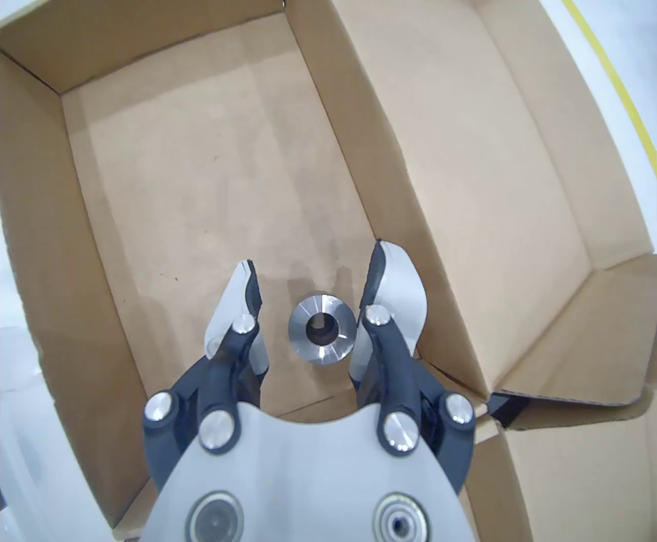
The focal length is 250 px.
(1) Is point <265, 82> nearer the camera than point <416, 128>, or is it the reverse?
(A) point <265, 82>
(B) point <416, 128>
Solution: B
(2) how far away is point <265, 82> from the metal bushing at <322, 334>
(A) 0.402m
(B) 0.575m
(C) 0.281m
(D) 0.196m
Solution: D
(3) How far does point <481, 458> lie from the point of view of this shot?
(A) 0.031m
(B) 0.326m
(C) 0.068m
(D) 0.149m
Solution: D
